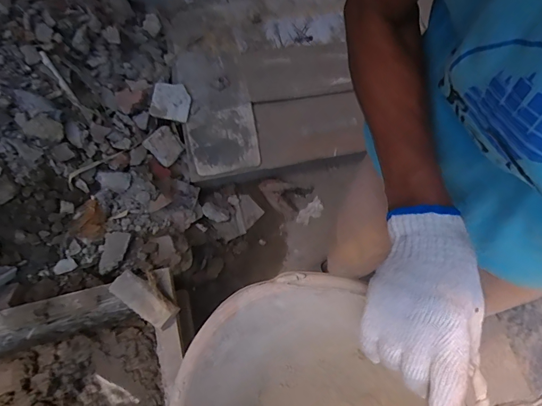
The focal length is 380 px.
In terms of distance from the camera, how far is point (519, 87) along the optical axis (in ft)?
0.728

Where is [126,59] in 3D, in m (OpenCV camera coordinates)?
(-0.456, -0.452, 1.211)

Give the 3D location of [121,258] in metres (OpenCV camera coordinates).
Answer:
(-0.368, 0.137, 0.945)

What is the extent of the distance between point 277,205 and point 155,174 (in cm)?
39.0

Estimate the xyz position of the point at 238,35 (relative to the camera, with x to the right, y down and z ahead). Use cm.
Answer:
(-11.5, -59.3, 135.6)

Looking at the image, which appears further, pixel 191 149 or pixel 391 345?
pixel 191 149

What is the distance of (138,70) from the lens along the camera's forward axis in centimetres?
122.5

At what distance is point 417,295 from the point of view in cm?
30.7

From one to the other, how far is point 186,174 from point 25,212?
0.427 metres

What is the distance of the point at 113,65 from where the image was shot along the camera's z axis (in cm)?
116.7

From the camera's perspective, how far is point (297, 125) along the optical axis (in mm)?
1170

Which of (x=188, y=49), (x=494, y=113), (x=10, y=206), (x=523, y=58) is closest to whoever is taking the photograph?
(x=523, y=58)

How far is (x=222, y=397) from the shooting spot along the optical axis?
0.422 metres

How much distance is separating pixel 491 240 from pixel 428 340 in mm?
168

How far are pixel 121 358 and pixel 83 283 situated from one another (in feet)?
0.658

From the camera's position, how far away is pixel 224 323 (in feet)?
1.312

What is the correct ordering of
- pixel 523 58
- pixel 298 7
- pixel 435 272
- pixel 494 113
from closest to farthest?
pixel 523 58, pixel 494 113, pixel 435 272, pixel 298 7

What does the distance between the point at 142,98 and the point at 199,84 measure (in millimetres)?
180

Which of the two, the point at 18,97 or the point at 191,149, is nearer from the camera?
the point at 18,97

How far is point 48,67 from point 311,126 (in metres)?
0.745

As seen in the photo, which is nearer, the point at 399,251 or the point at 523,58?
the point at 523,58

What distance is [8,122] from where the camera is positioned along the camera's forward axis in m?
0.927

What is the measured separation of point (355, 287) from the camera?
0.377 meters
